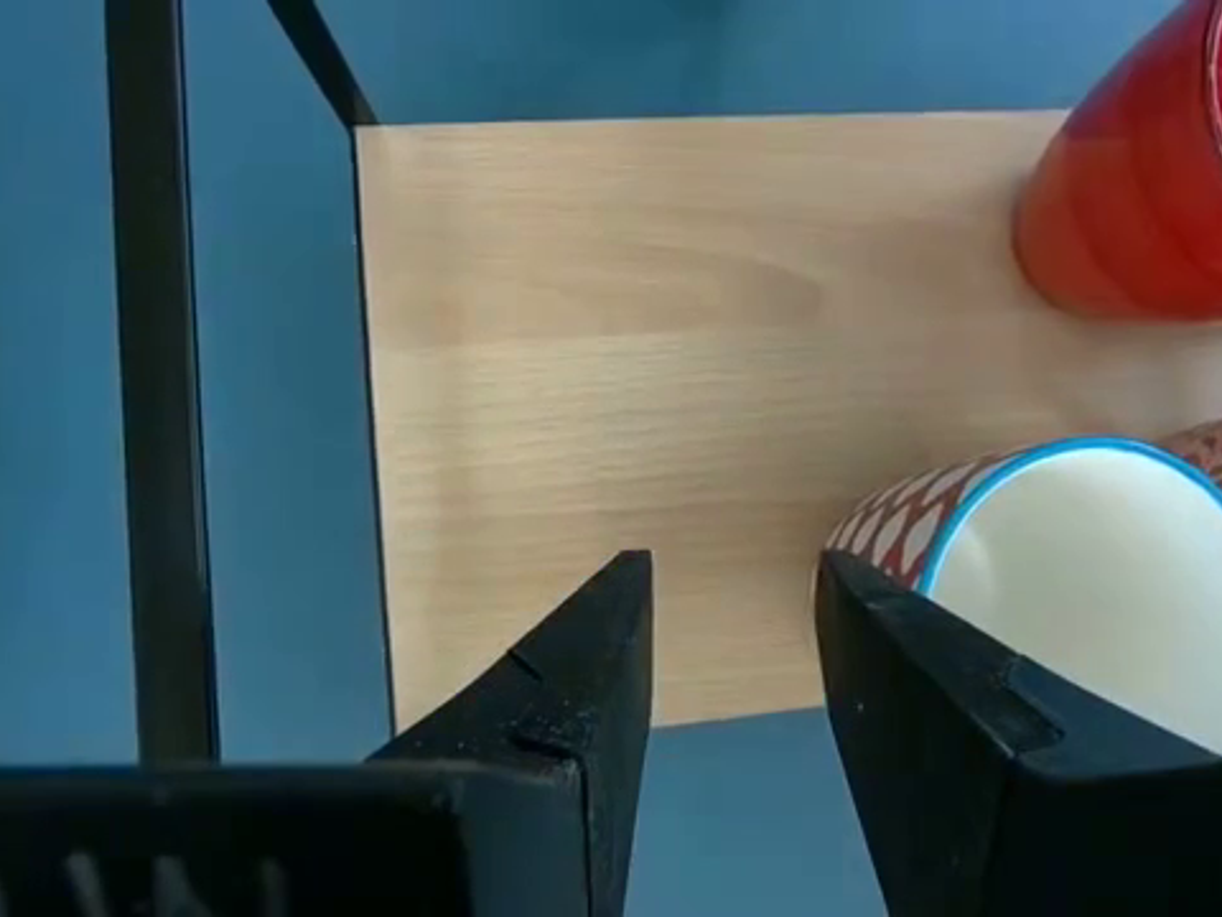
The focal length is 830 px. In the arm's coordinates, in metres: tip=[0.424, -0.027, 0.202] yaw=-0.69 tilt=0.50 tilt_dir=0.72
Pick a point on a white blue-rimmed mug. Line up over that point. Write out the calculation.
White blue-rimmed mug: pixel (1095, 538)
Spot straight below the gripper: (666, 580)
Error right in the picture ≈ 0.089 m
Error up in the picture ≈ 0.010 m
Picture right, in the arm's axes = (cos(yaw), sin(yaw)) = (cos(-0.69), sin(-0.69)) = (0.771, -0.637)
Picture up, in the arm's axes = (-sin(yaw), cos(yaw)) = (0.637, 0.771)
Move = error right × picture right + error up × picture up = 0.089 × (0.771, -0.637) + 0.010 × (0.637, 0.771) = (0.075, -0.049) m
Target = tip + move = (0.424, -0.027) + (0.075, -0.049) = (0.499, -0.076) m
Distance to move = √(0.075² + (-0.049)²) = 0.090 m
Lined up already (within 0.02 m)? 0.090 ≥ 0.02, so no
